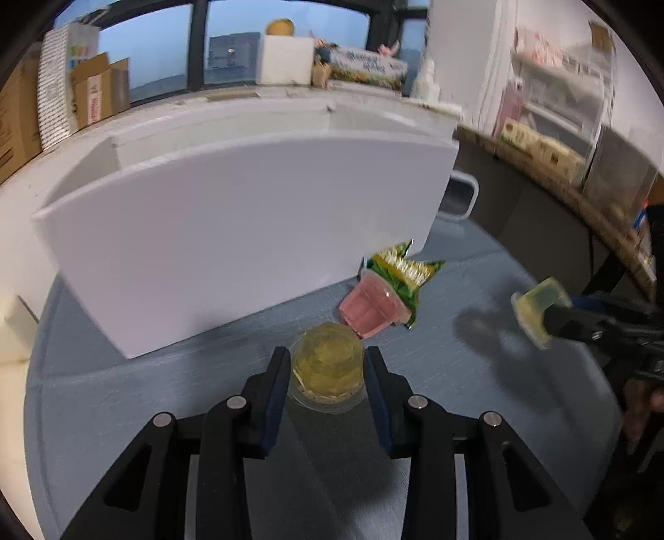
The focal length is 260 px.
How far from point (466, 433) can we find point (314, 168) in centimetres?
13.2

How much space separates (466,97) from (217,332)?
0.839 m

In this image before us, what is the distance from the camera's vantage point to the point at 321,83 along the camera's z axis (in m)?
0.576

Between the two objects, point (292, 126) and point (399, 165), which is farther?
point (292, 126)

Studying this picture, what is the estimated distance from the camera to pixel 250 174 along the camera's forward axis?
10.4cm

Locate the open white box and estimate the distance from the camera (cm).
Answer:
(233, 224), 11.8 cm

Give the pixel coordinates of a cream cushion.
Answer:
[13, 328]

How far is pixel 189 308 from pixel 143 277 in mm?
39

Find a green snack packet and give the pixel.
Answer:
(405, 272)

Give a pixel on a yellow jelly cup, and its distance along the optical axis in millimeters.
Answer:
[328, 368], 108 millimeters

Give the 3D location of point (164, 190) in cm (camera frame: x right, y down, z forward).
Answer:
(-6.8, -4.0, 8.6)

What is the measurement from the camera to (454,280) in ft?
0.752

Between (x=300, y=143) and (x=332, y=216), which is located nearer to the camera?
(x=300, y=143)

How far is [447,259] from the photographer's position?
9.94 inches

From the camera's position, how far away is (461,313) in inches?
7.91

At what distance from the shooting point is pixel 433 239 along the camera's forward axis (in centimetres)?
27.5

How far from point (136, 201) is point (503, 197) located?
117.2 cm

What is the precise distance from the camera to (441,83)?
21.81 inches

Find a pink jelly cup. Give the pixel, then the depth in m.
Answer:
(372, 305), 0.158 m

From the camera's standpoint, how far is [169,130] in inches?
7.86

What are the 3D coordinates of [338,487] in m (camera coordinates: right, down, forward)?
(0.006, 0.105, 0.105)

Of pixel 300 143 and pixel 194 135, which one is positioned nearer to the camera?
pixel 300 143
